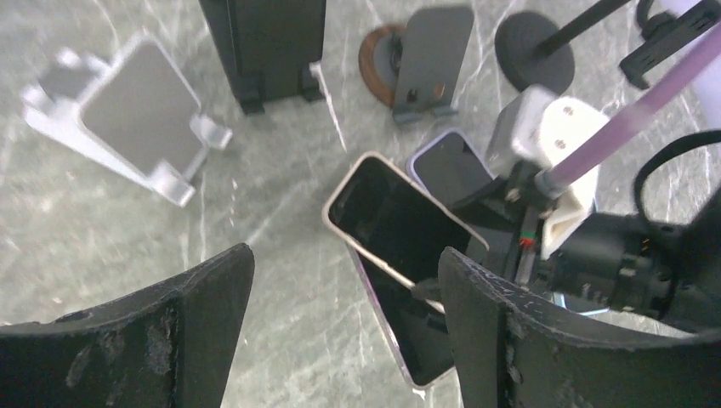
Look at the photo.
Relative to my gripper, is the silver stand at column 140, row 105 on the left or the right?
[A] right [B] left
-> B
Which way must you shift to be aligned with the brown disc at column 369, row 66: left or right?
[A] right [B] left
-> A
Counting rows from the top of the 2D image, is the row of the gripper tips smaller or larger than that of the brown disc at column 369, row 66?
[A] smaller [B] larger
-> B
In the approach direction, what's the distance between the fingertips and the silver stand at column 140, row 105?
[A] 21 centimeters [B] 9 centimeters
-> B
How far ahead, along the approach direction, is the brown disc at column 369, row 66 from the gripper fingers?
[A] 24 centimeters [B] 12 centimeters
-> A
